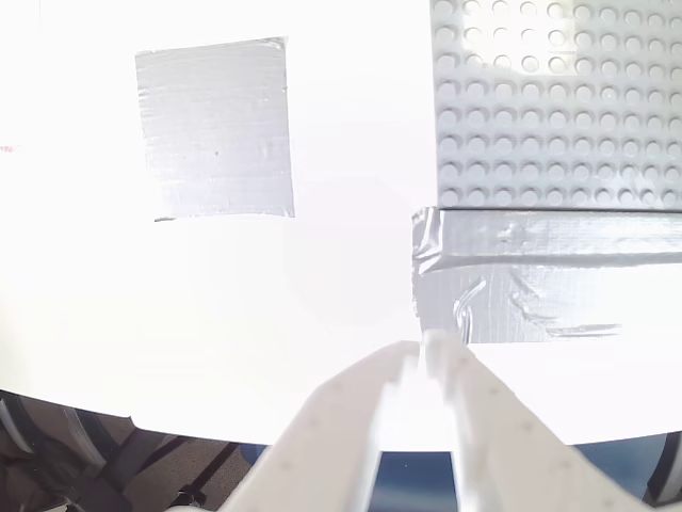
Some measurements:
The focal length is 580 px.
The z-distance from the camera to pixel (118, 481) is 26 centimetres.
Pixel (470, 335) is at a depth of 20 centimetres.
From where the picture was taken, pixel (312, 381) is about 21 centimetres away.
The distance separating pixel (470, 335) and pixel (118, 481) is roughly 20 centimetres.
